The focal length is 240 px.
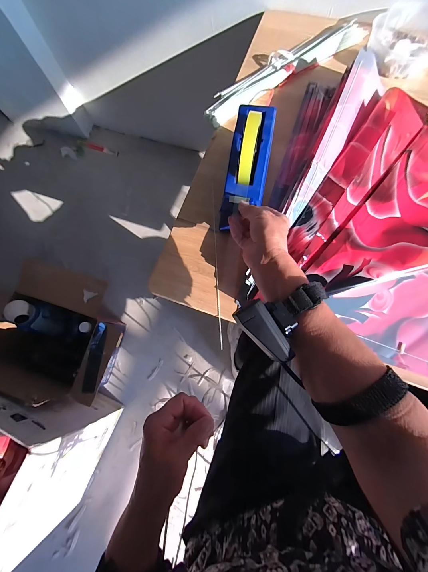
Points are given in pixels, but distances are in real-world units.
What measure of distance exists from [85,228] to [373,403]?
3.802ft

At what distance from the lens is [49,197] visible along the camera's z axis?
3.659 ft

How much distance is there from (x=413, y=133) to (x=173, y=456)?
2.156 ft

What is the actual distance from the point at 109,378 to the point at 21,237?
0.721m

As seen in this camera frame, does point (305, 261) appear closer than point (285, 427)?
No

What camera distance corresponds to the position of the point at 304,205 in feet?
1.381

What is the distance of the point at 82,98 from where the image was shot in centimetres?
104.3

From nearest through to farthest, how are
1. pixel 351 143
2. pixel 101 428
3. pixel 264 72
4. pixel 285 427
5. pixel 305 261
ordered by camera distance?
pixel 285 427 < pixel 305 261 < pixel 351 143 < pixel 264 72 < pixel 101 428

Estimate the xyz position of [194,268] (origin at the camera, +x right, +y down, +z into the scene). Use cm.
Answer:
(-3.7, -3.3, 44.7)

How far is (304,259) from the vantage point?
1.363 ft

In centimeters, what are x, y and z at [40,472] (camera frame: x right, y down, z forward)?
(-37.5, 40.3, 51.5)

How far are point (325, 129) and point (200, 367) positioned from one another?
791 millimetres

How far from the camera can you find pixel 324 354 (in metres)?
0.232

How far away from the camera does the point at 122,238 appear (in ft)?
3.405

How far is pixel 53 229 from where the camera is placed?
1.064 metres

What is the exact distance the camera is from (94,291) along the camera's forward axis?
0.745 m

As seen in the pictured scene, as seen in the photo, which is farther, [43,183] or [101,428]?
[43,183]

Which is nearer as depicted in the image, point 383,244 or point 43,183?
point 383,244

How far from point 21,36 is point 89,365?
114.5 centimetres

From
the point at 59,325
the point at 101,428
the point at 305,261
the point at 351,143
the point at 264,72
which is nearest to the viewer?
the point at 305,261

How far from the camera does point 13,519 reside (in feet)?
1.568

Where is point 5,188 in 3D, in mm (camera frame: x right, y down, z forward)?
(-984, -460, 1124)

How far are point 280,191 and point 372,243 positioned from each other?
191 mm
